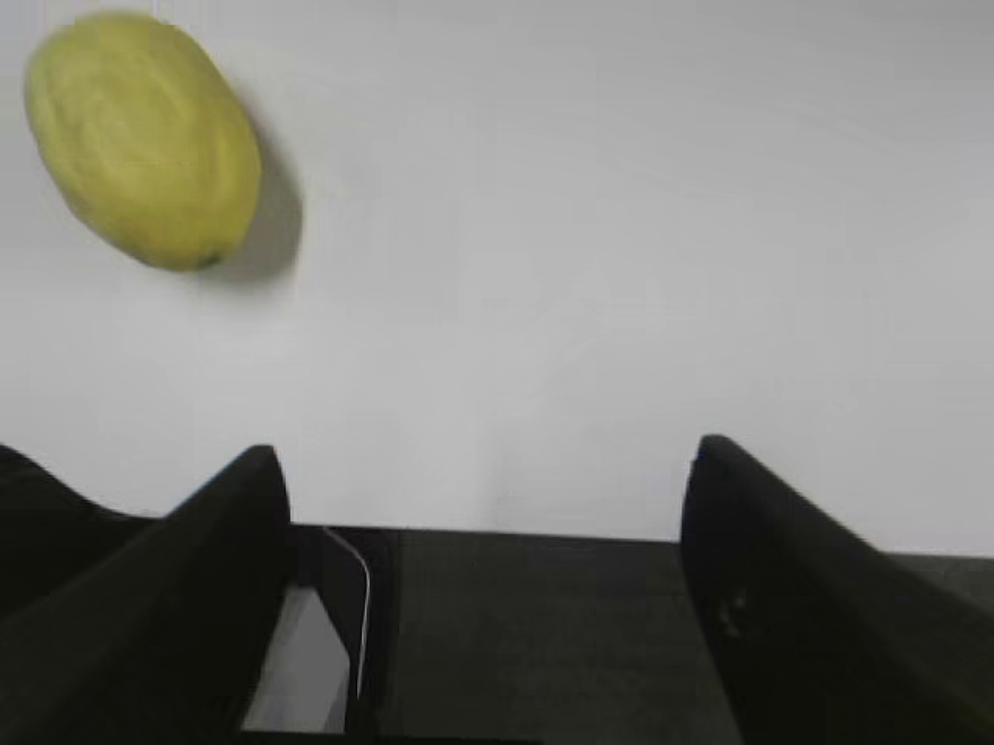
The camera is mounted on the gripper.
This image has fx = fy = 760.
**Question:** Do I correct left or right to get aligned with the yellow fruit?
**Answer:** Easy: left.

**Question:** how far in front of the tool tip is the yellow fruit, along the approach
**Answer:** 139mm ahead.

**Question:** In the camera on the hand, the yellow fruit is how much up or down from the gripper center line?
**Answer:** About 38mm up.

